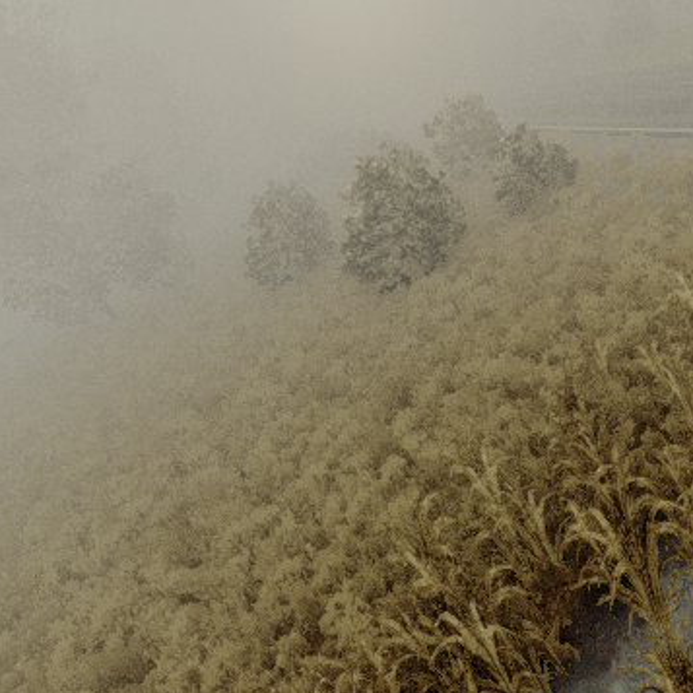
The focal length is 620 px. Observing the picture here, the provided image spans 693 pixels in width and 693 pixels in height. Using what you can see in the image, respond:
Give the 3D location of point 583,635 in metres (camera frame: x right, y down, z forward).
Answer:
(2.44, 2.93, 6.28)

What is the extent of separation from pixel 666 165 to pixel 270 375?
1192 cm

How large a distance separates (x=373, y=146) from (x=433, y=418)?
111 feet

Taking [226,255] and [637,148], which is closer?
[637,148]

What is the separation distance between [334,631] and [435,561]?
200 centimetres

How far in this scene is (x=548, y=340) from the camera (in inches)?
426

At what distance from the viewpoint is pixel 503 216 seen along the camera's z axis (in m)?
18.3

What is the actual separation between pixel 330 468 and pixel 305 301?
11.1 meters

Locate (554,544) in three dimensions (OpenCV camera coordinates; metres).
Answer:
(2.43, 2.27, 7.09)

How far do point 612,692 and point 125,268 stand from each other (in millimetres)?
34252

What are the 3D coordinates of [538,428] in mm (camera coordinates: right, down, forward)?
(2719, 1125, 8486)

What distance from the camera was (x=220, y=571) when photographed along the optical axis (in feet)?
32.1

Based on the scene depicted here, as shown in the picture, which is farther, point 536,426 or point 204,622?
point 204,622

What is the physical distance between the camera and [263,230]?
26000 millimetres

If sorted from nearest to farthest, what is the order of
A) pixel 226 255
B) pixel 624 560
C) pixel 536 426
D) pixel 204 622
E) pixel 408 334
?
pixel 624 560
pixel 536 426
pixel 204 622
pixel 408 334
pixel 226 255

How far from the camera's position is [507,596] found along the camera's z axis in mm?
5836

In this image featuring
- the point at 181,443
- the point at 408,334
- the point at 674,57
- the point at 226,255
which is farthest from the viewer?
the point at 226,255

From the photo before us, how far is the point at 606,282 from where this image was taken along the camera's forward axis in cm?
1202

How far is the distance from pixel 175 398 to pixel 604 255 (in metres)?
12.8

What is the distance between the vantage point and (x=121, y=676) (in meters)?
9.60

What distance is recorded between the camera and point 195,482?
1390 cm

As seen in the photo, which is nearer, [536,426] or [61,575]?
[536,426]

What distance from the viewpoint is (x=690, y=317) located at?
8552 mm
